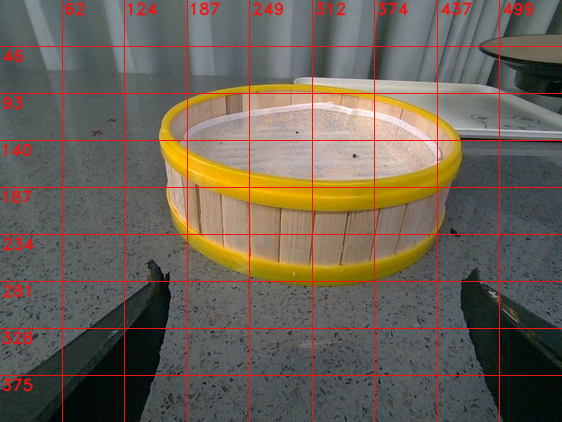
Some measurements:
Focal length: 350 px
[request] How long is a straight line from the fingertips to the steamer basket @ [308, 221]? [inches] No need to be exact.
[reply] 3
